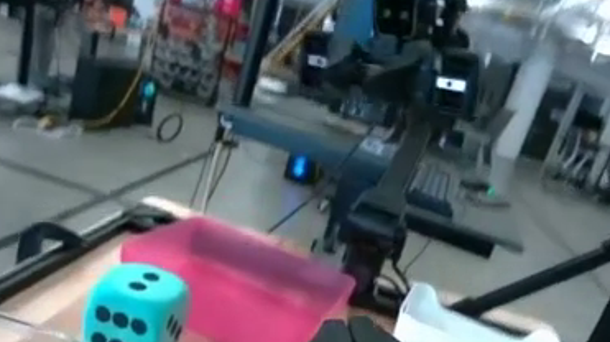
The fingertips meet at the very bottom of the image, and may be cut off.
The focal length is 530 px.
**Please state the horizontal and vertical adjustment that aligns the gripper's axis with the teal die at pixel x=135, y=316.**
Left by 16.4cm, then down by 17.6cm.

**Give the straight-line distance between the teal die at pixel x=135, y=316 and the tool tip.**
42.4cm.

